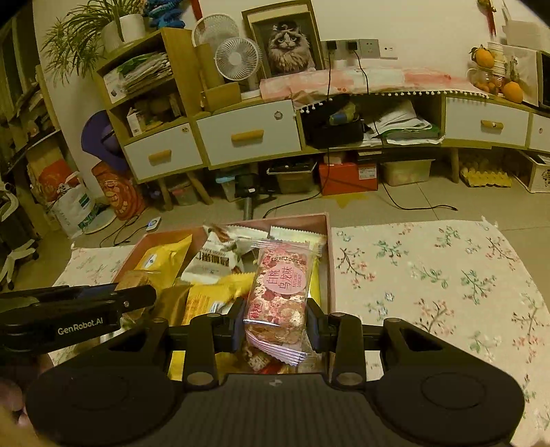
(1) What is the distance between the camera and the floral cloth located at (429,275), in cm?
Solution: Around 23.1 cm
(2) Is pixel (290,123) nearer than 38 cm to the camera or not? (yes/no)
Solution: No
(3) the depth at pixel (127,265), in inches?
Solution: Around 11.1 in
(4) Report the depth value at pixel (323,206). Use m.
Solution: Around 0.936 m
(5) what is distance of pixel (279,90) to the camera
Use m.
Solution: Around 0.760 m
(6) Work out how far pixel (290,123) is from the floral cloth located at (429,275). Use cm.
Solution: Around 74.0 cm
